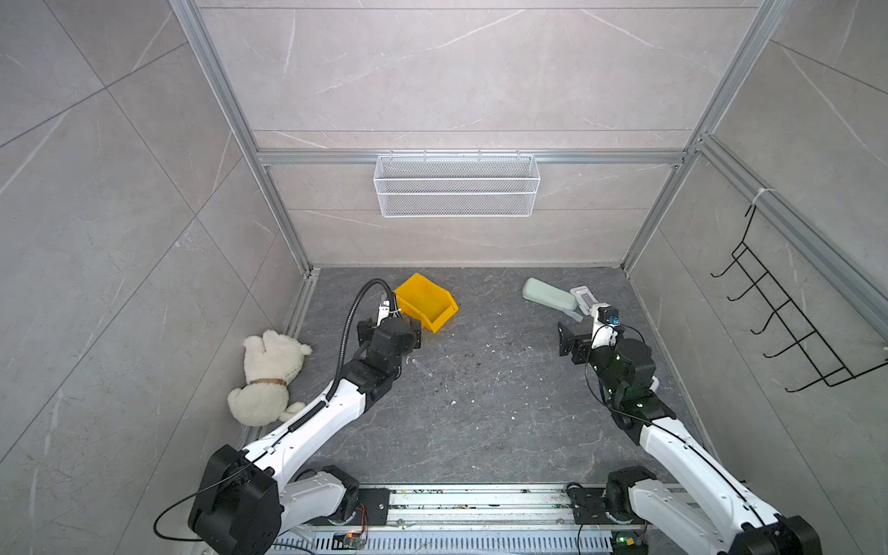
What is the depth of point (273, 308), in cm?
105.8
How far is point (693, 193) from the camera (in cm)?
95.8
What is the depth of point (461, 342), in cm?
103.3
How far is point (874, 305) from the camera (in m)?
0.524
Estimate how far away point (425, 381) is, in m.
0.946
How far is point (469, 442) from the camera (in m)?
0.844
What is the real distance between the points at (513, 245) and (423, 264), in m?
0.333
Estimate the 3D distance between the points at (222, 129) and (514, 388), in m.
1.007
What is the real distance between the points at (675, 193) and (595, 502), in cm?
88.6
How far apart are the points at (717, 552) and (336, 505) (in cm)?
60.5
